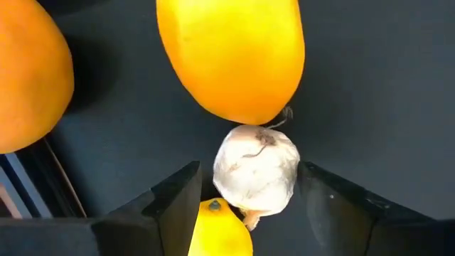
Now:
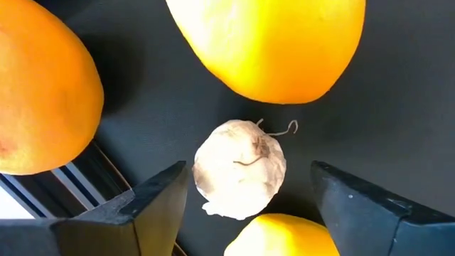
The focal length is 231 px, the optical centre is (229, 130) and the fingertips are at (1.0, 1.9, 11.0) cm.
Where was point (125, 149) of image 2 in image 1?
[79, 150]
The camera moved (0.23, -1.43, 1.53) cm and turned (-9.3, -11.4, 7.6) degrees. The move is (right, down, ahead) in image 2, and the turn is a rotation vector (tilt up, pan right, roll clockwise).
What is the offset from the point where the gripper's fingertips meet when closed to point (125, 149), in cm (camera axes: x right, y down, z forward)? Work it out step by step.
In image 1: (79, 150)
Lens distortion: small
Without the rotation = (79, 150) rotated by (9.3, 11.4, -7.6) degrees = (139, 127)
Disparity in y = 127 - 149 = -22 px
Pixels from centre = 127 - 130 = -3 px
Depth = (focal length * move down - pixels from centre * move ahead) / disparity = (231 * (-1.43) - (-3) * 1.53) / (-22) = (-330.33 - (-4.59)) / (-22) = -325.74 / (-22) = 14.8 cm
Right of the camera = (x - centre x) * depth / focal length = (125 - 229) * 14.8 / 231 = -6.7 cm
Down from the camera = (y - centre y) * depth / focal length = (149 - 130) * 14.8 / 231 = 1.2 cm
From the fingertips = (right, down, depth) - fingertips = (-6.7, 1.2, 14.8) - (1.0, 1.9, 11.0) = (-7.7, -0.7, 3.8) cm
Would closing now pinch that exact spot? no
